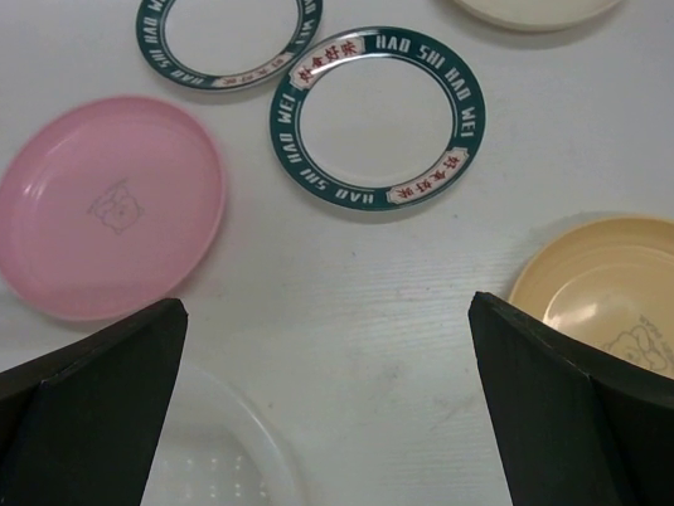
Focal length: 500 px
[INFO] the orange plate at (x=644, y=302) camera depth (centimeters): 35.7
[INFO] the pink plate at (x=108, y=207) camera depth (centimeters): 42.3
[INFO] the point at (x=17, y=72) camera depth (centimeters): 48.4
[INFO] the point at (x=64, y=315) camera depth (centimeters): 38.0
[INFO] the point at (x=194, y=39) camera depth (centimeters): 46.8
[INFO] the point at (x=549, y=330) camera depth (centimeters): 10.9
